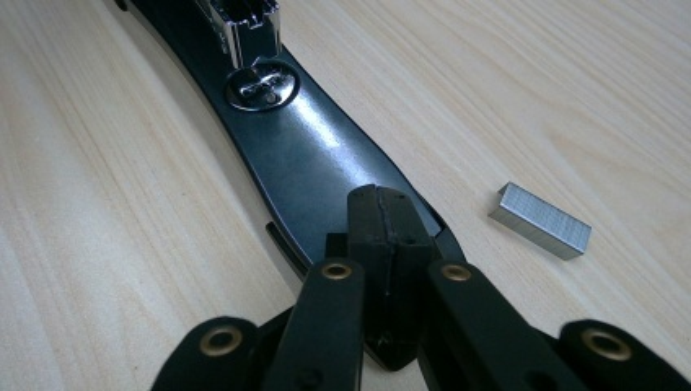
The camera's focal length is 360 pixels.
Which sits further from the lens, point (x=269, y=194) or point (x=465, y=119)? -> point (x=465, y=119)
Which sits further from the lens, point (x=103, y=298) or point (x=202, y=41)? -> point (x=202, y=41)
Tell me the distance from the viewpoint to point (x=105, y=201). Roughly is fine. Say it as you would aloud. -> one hundred twenty-five millimetres
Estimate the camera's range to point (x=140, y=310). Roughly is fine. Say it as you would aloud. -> one hundred eleven millimetres
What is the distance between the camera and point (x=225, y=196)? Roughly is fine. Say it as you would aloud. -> one hundred thirty-one millimetres
